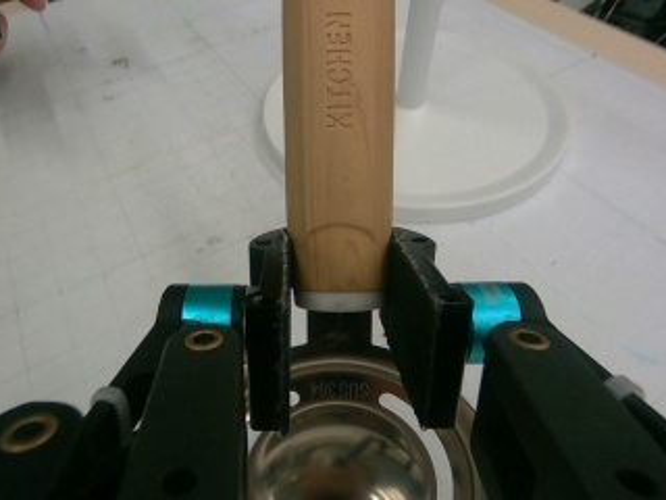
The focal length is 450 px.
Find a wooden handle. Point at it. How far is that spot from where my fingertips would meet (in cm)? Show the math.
Where the fingertips would meet: at (326, 275), depth ~ 11.2 cm
Wooden handle: at (338, 32), depth ~ 8.1 cm
Forward = object depth - fingertip depth = 8.1 - 11.2 = -3.1 cm
Right of the fingertips ~ 0.0 cm
Down from the fingertips ~ -4.5 cm
Distance = sqrt(forward**2 + right**2 + down**2) = sqrt((-3.1)**2 + 0.0**2 + (-4.5)**2) = 5.5 cm
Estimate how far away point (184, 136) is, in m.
0.33
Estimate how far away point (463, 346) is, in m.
0.07
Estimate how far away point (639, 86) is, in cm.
33.2
